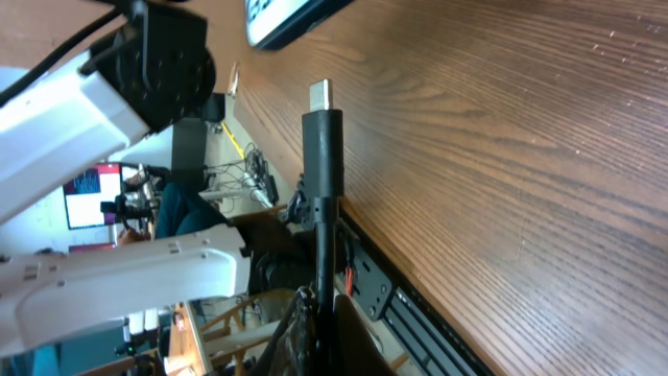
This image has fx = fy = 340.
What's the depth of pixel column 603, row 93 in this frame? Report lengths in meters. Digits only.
0.23

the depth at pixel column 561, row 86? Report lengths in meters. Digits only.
0.26

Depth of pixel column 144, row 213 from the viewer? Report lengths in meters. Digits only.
2.52

